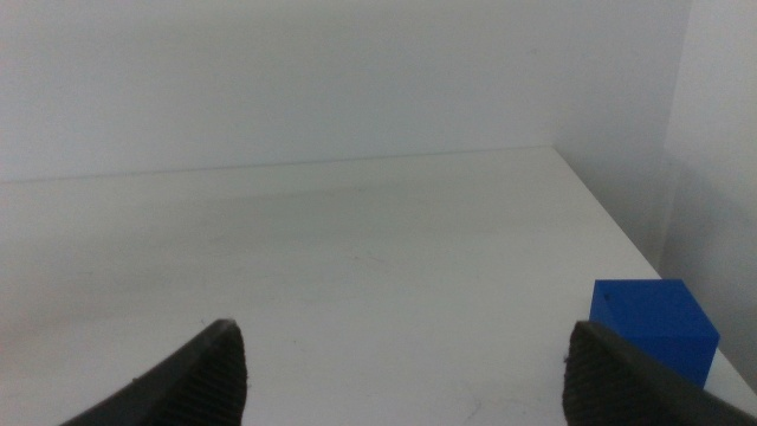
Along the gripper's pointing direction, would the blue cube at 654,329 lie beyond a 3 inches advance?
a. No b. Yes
b
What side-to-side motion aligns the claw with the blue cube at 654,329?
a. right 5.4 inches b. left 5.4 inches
a
